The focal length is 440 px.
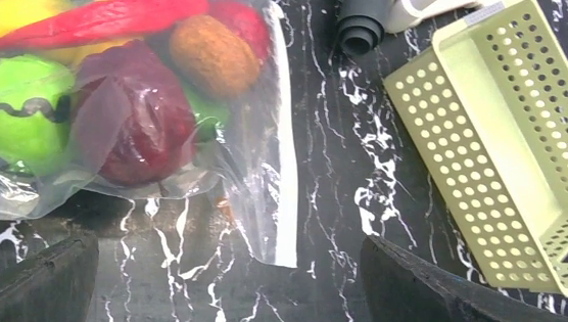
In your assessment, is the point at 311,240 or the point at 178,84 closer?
the point at 178,84

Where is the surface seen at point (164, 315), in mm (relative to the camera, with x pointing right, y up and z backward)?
(-93, -121, -332)

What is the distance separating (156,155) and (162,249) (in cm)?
12.2

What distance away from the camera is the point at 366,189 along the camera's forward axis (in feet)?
1.538

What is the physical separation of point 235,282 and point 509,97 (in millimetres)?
459

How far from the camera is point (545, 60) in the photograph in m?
0.576

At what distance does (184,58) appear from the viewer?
0.297 m

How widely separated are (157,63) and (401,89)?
309 mm

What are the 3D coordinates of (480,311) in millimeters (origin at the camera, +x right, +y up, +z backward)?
(36, -28, -84)

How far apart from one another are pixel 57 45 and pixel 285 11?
274 millimetres

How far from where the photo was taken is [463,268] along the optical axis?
1.680 ft

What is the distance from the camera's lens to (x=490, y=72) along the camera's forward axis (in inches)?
24.60

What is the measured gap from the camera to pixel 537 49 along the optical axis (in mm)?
577

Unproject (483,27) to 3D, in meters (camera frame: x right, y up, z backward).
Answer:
(0.253, 0.170, -0.606)

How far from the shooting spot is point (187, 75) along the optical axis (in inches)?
11.55

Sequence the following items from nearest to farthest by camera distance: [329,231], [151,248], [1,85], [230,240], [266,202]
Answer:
[1,85] → [266,202] → [151,248] → [230,240] → [329,231]

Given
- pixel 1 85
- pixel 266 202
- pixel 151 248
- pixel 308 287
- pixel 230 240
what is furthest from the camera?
pixel 308 287

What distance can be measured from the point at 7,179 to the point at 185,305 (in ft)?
0.560

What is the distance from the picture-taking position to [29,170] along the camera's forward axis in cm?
24.1

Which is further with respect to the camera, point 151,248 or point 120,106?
point 151,248

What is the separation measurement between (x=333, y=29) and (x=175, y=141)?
0.999 ft

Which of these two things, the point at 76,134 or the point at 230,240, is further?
the point at 230,240

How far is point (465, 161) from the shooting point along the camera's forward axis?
0.474 meters
